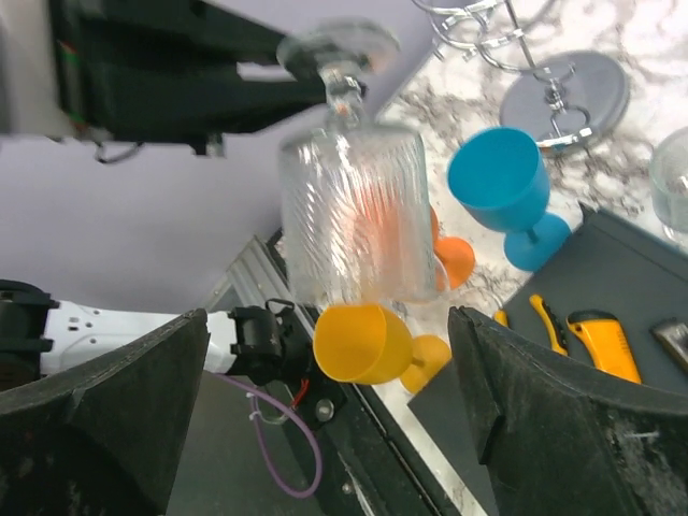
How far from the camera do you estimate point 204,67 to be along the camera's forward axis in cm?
19.2

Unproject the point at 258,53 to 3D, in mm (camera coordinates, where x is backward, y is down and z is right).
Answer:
(-191, -95, -41)

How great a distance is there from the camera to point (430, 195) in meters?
0.61

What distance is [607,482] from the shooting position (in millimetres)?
62

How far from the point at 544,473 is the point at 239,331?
0.47 meters

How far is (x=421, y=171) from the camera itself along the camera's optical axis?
181mm

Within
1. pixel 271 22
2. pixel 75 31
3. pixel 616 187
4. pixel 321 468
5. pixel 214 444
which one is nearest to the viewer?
pixel 75 31

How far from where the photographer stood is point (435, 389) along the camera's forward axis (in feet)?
1.49

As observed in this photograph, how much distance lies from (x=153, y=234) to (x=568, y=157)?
0.64 metres

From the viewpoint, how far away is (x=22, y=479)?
0.214ft

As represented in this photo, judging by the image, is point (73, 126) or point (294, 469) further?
point (294, 469)

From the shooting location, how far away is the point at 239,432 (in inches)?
25.96

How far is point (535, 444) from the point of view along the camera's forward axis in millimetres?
85

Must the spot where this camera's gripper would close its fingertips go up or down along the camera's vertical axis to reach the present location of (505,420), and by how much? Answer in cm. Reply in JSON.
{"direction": "down", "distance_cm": 1.9}

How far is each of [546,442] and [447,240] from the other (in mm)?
495

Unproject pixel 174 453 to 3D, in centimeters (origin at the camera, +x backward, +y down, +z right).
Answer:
(-11.9, 5.5, -4.9)

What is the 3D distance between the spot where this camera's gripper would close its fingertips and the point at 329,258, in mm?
26

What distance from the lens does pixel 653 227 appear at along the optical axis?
16.70 inches

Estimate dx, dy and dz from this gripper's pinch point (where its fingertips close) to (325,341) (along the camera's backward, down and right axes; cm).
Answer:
(-27.4, 6.1, -1.6)

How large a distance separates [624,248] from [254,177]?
56.9cm

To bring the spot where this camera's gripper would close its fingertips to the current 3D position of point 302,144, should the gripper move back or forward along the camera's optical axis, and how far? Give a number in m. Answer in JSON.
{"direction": "forward", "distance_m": 0.022}

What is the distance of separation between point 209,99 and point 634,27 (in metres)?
0.57

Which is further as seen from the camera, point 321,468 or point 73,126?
point 321,468

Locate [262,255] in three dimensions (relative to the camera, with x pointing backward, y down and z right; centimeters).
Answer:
(-78.7, -1.1, -15.7)

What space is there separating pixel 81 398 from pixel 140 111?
12.9 cm

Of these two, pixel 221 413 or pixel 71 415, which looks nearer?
pixel 71 415

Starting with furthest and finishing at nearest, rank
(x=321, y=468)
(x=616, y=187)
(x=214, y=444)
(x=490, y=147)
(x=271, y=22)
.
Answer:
(x=214, y=444) → (x=271, y=22) → (x=321, y=468) → (x=616, y=187) → (x=490, y=147)
